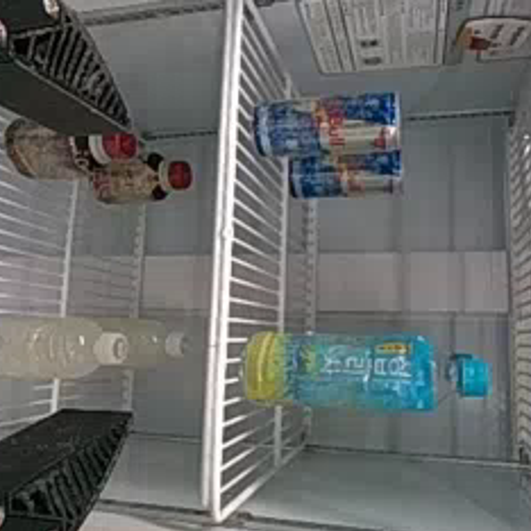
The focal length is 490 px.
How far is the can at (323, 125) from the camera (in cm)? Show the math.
Real size ≈ 13.0 cm
Endpoints: (254, 128), (399, 122)
Size in the image = √((399 - 254)² + (128 - 122)²) = 145 px
Depth = focal length · real size / size in the image = 490 · 13.0 / 145 = 43.9 cm
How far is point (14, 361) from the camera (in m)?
0.47
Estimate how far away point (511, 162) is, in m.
0.67
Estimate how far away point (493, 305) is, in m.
0.66
